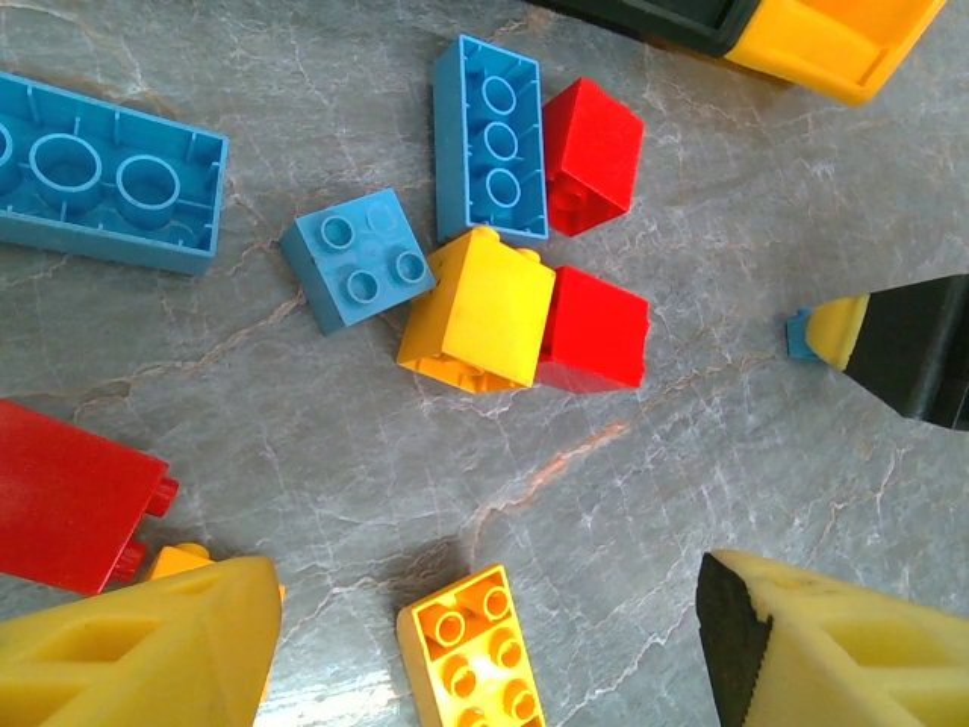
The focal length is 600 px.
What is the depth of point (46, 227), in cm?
12.6
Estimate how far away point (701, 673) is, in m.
0.245
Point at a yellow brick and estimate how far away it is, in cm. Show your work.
Pixel: (473, 336)
Edges: (427, 293), (543, 330)
Size in the image = sqrt((543 - 427)**2 + (330 - 293)**2) = 122 px
Real size ~ 3.6 cm
Distance from the camera = focal length * real size / size in the image = 600 * 3.6 / 122 = 17.7 cm
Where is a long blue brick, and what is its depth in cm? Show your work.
Pixel: (102, 180)
Edges: (92, 256), (117, 106)
Size in the image = sqrt((117 - 92)**2 + (256 - 106)**2) = 152 px
Real size ~ 3.5 cm
Distance from the camera = focal length * real size / size in the image = 600 * 3.5 / 152 = 13.8 cm
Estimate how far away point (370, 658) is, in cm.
17.4
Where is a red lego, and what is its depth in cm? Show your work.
Pixel: (79, 491)
Edges: (37, 580), (93, 435)
Size in the image = sqrt((93 - 37)**2 + (580 - 435)**2) = 155 px
Real size ~ 3.1 cm
Distance from the camera = focal length * real size / size in the image = 600 * 3.1 / 155 = 12.0 cm
